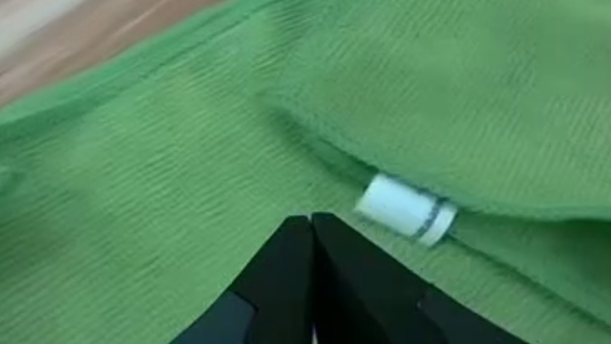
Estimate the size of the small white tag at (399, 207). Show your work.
Actual size ≈ 2.3 cm
Opposite edges: (363, 192), (448, 228)
Size in the image = sqrt((448 - 363)^2 + (228 - 192)^2) = 92 px
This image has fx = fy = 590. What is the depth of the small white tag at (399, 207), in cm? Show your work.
Depth = focal length * actual size / size in the image = 590 * 2.3 / 92 = 14.8 cm
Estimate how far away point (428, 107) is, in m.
0.17
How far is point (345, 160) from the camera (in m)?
0.16
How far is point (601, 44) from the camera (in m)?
0.19
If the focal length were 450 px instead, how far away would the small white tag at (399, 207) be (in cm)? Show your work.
Depth = focal length * actual size / size in the image = 450 * 2.3 / 92 = 11.2 cm
